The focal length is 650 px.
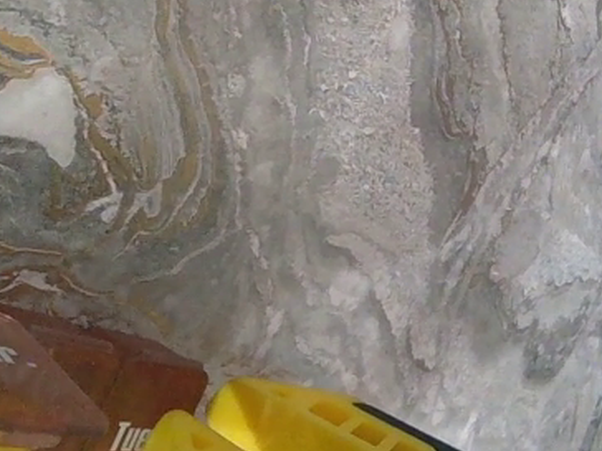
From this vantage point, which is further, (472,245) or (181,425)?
(472,245)

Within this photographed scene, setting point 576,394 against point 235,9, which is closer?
point 235,9

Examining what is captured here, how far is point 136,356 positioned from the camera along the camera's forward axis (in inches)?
5.90

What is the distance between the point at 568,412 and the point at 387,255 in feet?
1.137

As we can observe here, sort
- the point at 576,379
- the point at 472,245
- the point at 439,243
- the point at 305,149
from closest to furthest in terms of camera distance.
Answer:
the point at 305,149
the point at 439,243
the point at 472,245
the point at 576,379

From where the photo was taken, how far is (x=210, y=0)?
0.526ft

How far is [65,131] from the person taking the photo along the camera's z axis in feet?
0.470

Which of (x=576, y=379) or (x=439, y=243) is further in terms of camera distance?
(x=576, y=379)

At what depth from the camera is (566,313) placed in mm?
443

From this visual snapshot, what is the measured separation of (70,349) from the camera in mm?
135

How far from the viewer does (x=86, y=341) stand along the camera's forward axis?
5.52 inches

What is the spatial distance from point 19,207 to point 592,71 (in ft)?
1.076

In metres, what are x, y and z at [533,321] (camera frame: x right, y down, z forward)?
(0.144, 0.059, 0.398)

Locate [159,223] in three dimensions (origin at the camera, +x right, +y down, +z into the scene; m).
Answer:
(-0.036, -0.001, 0.169)

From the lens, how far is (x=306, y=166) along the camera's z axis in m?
0.204

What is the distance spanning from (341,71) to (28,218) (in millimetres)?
104

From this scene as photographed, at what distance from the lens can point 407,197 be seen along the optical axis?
9.92 inches

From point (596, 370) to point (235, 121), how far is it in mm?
488

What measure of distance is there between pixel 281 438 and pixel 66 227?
0.078 meters

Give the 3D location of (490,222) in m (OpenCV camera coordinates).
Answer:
(0.093, -0.002, 0.314)

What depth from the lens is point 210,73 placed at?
0.167 m

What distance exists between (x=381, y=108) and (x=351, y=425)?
107 mm

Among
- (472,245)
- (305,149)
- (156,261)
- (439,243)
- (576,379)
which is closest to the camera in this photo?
(156,261)
